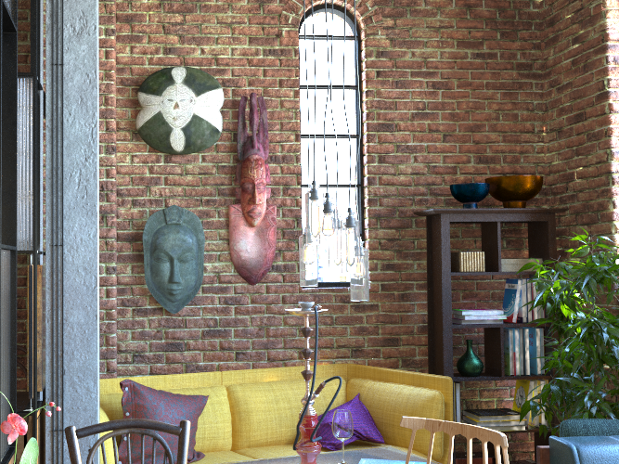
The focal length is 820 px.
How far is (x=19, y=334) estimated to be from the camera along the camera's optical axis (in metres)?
4.57

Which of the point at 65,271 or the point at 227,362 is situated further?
the point at 227,362

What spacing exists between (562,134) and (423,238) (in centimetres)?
103

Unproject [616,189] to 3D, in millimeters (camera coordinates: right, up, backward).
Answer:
(1655, 231, -4688)

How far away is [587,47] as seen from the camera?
4875 mm

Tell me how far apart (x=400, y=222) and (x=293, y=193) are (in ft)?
2.25

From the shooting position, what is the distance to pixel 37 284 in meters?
3.15

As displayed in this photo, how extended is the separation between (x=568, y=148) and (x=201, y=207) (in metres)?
2.22

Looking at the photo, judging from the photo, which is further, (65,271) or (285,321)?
(285,321)

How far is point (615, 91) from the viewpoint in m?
4.71

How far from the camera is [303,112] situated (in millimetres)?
5141

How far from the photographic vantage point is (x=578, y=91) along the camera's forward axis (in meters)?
4.97

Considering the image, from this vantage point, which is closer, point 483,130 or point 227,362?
point 227,362

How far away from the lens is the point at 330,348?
5.00 meters

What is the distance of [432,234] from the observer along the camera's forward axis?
5.03m

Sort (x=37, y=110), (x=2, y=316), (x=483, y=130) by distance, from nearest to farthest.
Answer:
(x=2, y=316)
(x=37, y=110)
(x=483, y=130)

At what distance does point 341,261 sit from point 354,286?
0.49 feet

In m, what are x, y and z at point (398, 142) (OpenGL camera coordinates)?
(0.54, 0.55, -5.14)

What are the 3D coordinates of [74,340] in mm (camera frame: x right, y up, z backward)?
(-936, -434, -3195)

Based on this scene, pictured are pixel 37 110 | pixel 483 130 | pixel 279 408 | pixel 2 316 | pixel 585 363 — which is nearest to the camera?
pixel 2 316

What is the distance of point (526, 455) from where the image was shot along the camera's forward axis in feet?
17.2

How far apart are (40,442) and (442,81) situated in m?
3.30

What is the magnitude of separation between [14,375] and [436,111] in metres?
3.50
